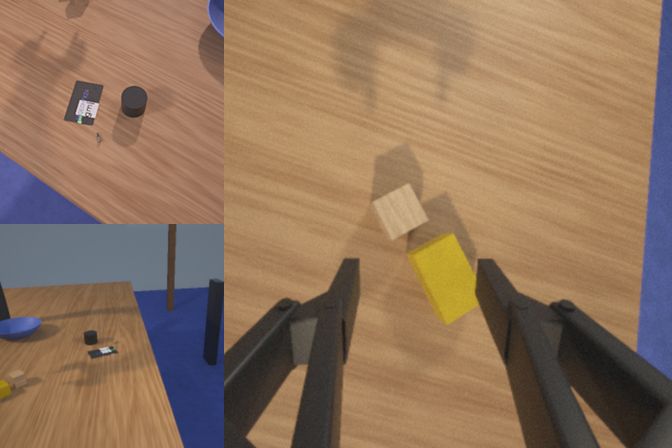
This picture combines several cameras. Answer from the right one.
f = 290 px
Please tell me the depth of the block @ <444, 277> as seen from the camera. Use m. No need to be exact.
0.22 meters.
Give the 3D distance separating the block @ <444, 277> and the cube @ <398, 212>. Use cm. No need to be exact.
6 centimeters.
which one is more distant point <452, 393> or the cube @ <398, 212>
Point <452, 393>.
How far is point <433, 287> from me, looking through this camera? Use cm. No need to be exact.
22 centimeters.
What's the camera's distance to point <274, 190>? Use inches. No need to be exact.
8 inches.
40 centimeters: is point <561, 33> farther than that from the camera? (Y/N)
N.
